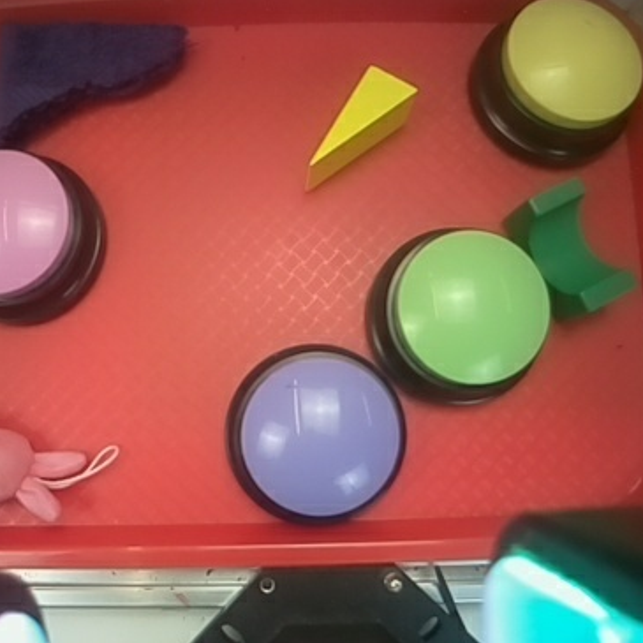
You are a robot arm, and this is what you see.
[request] If someone pokes the left side of the green button @ (467, 312) from the camera's perspective, does it slide farther or closer with respect to the pink button @ (7, 229)?
[reply] farther
[request] Which of the green arch block @ (568, 249) or the wedge @ (363, 124) has the larger y coordinate if y increases downward in the image?
[reply] the green arch block
[request] Measuring horizontal pixel position from the image's left edge, is the blue-purple button @ (317, 432) farther from that edge than the pink button @ (7, 229)?
[reply] yes
[request] If the arm slides the green arch block @ (568, 249) to the left in the image, does that move it away from or toward the blue-purple button @ (317, 432)?
[reply] toward
